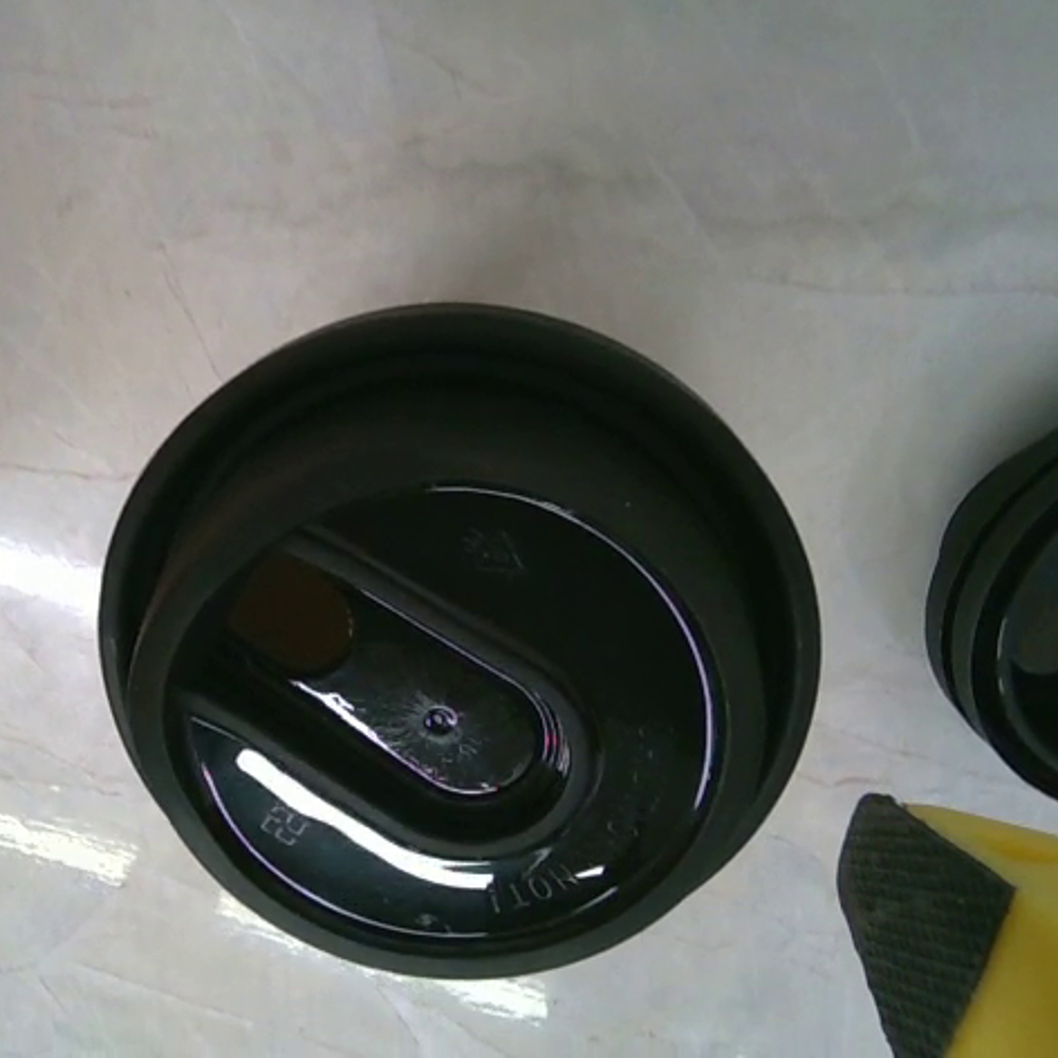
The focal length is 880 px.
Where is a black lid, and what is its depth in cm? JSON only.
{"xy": [462, 626], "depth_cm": 9.6}
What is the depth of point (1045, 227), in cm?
18.0
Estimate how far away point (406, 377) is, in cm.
9.9
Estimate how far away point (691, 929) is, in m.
0.254
